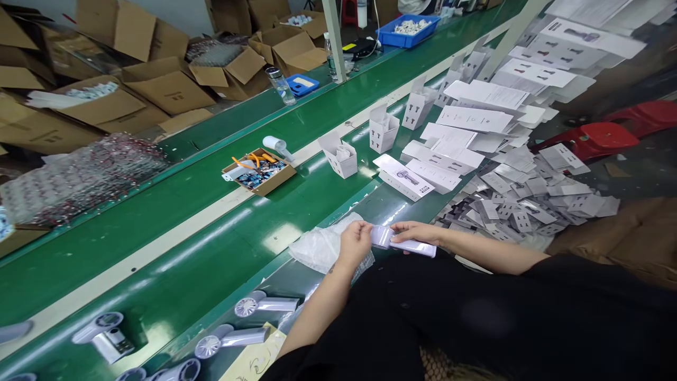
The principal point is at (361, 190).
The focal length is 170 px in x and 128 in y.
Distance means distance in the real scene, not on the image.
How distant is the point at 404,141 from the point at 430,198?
18.00 inches

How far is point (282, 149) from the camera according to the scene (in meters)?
0.639

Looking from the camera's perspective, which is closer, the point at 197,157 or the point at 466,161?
the point at 466,161

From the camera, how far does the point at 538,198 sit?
4.506 feet

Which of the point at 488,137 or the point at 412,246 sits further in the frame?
the point at 488,137

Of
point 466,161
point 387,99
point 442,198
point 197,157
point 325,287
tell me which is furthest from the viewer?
point 387,99

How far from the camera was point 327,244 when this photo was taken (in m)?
0.505

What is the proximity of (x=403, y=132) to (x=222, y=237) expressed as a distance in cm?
99.2

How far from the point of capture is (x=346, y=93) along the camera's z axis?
1.031 meters

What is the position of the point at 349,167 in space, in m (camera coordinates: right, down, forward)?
(-0.043, -0.112, 0.612)

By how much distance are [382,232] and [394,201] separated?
0.249 m

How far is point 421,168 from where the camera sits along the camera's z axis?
612 millimetres

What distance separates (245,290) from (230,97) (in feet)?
9.074

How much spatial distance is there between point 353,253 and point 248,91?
8.532ft

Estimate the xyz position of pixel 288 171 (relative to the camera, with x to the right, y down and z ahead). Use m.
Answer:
(-0.285, -0.098, 0.652)

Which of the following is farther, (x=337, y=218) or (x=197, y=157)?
(x=197, y=157)

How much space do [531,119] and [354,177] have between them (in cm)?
64.4

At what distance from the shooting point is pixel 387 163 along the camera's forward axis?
615 mm

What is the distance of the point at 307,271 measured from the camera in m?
0.526

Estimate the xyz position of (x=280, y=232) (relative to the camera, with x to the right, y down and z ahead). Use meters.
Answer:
(-0.294, 0.206, 0.604)

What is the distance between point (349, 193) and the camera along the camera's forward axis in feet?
2.249

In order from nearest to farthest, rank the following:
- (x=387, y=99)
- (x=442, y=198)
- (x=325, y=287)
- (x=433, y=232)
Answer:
(x=325, y=287) → (x=433, y=232) → (x=442, y=198) → (x=387, y=99)

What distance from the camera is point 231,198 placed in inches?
26.01
